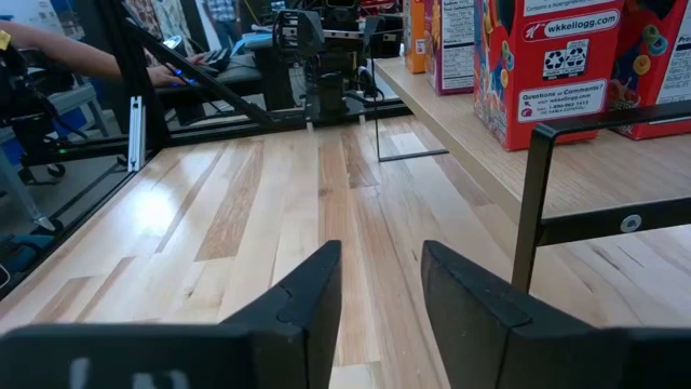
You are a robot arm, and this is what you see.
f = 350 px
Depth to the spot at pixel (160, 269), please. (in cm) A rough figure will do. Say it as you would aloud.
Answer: Thirty-five centimetres.
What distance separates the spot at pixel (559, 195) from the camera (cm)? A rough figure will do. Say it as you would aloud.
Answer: Fourteen centimetres.
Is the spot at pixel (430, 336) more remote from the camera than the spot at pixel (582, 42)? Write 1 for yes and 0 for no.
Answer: 1
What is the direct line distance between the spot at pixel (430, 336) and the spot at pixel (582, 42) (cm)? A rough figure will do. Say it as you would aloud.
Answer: Twenty centimetres.
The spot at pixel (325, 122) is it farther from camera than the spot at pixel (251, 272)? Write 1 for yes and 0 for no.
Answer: 1
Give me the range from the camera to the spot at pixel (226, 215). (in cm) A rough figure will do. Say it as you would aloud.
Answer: Forty-three centimetres.
